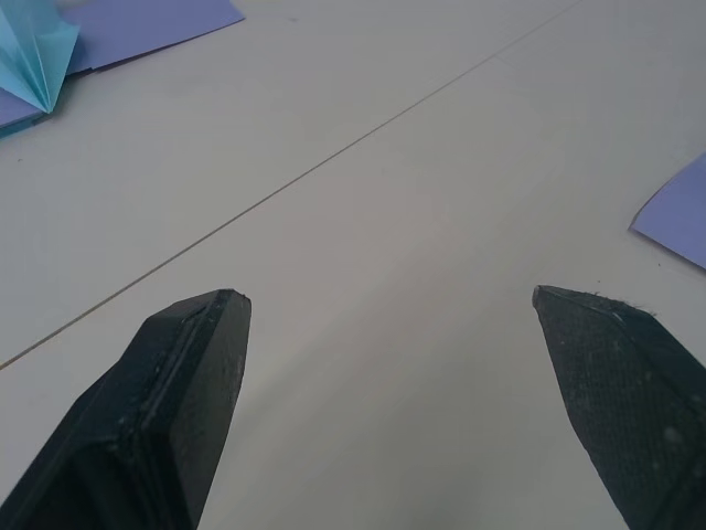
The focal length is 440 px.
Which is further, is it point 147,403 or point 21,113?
point 21,113

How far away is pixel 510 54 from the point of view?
1.262 ft

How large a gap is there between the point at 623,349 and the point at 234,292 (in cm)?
7.1

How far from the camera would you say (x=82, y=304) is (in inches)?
8.78

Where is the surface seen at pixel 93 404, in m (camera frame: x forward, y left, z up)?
(0.058, 0.035, -0.019)

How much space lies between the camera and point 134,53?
1.131 ft

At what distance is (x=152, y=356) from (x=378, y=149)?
25.9 cm

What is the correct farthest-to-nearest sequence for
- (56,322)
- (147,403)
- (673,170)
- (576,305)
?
(673,170), (56,322), (576,305), (147,403)

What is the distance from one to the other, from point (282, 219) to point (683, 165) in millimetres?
279

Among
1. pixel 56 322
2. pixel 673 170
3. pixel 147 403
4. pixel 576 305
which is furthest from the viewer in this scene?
pixel 673 170

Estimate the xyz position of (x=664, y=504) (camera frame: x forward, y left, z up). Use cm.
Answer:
(6.1, -4.4, -3.4)

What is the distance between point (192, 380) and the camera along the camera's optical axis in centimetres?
6.3

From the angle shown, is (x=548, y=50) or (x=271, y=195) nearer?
(x=271, y=195)

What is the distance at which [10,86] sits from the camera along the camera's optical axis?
0.948ft

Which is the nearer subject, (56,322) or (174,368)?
(174,368)

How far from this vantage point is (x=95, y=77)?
1.148 ft

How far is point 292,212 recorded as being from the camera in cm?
26.4

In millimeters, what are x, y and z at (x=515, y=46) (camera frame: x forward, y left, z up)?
(392, -147, 197)

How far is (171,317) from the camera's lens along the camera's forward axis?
0.075m

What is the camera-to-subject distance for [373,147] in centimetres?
30.3

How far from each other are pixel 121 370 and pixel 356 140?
26.5 centimetres
